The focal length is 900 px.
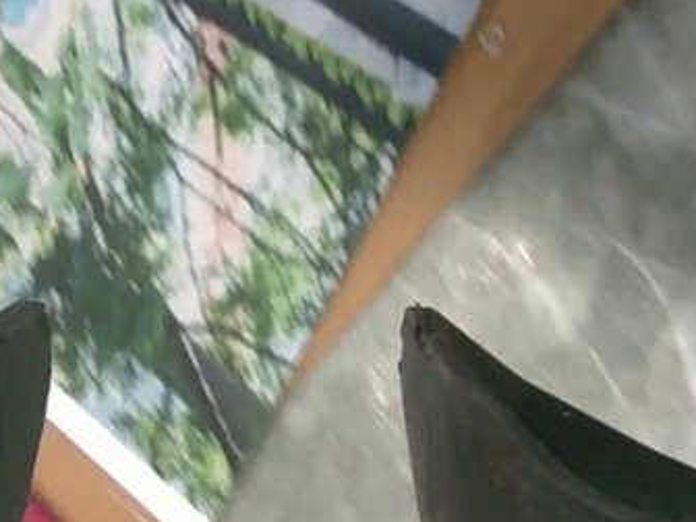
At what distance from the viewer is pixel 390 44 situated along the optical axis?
0.551ft

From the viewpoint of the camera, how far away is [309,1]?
0.568ft

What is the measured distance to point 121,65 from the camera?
201 mm

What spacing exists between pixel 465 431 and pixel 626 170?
75 millimetres

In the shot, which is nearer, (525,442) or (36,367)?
(525,442)

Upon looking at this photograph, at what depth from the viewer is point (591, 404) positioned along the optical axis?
18.0cm

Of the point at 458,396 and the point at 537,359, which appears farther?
the point at 537,359

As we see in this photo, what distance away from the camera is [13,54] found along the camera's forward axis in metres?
0.216

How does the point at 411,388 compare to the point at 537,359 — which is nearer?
the point at 411,388

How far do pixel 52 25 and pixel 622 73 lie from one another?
0.427 feet

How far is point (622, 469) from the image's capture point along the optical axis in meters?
0.085

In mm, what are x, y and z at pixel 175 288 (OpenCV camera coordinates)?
(-42, 7, 216)

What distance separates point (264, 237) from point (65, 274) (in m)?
0.068

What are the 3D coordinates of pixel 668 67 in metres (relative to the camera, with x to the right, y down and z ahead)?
(0.052, -0.032, 0.152)

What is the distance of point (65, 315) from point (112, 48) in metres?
0.078

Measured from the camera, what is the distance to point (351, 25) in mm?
171

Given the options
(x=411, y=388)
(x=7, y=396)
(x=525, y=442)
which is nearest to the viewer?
(x=525, y=442)

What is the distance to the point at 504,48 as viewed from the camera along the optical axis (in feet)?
0.525

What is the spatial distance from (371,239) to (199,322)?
0.054 meters

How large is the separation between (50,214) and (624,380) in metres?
0.144

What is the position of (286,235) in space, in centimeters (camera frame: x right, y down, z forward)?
(-1.4, -0.6, 19.4)

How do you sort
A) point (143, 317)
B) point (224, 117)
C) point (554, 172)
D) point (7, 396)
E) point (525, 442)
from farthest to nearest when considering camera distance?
point (143, 317)
point (224, 117)
point (554, 172)
point (7, 396)
point (525, 442)

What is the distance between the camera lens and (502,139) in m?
0.166
